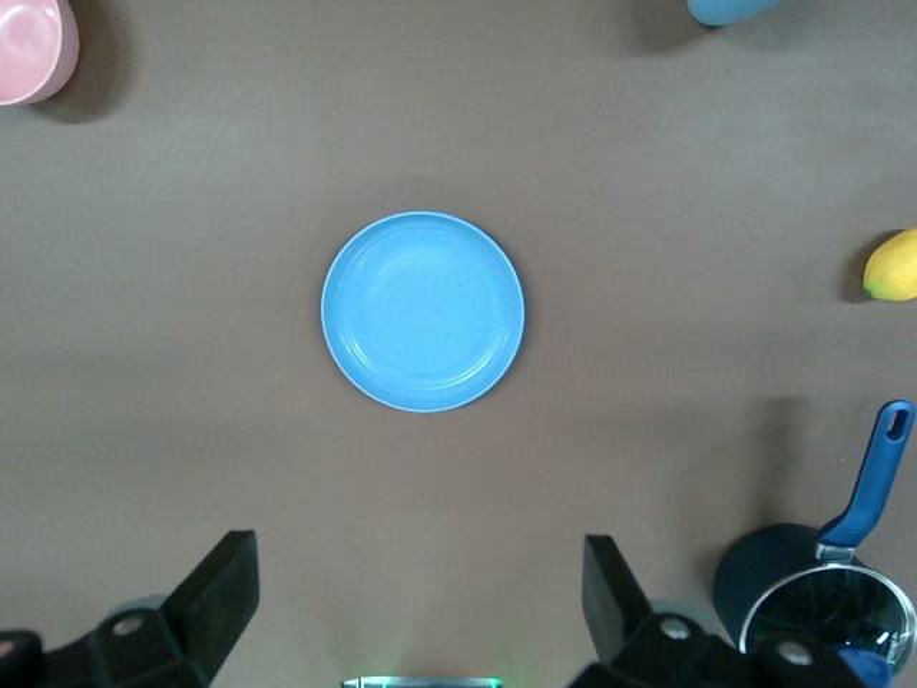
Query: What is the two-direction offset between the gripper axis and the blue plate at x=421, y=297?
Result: Left: 2.6cm; up: 6.2cm.
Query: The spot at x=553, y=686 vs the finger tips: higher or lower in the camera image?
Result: Lower.
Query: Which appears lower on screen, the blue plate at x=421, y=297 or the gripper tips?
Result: The gripper tips.
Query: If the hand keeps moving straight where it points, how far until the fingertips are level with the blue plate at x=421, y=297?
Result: 40.6cm.
